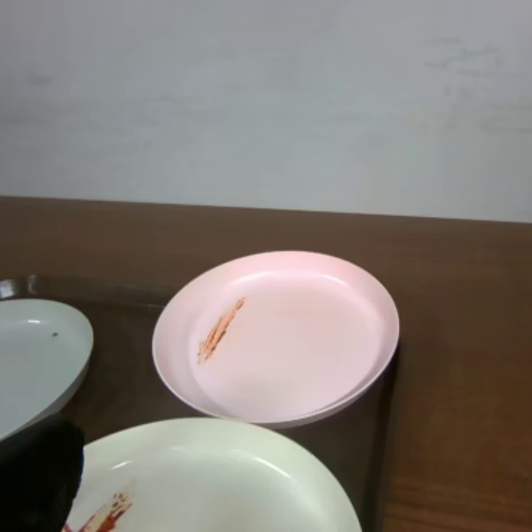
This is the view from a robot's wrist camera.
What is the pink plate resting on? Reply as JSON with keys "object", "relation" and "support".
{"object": "pink plate", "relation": "on", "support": "dark tray"}
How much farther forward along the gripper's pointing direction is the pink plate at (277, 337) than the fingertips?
0.268 m.
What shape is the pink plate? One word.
Round
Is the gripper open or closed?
Can't tell from this view
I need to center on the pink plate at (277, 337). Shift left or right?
Left.
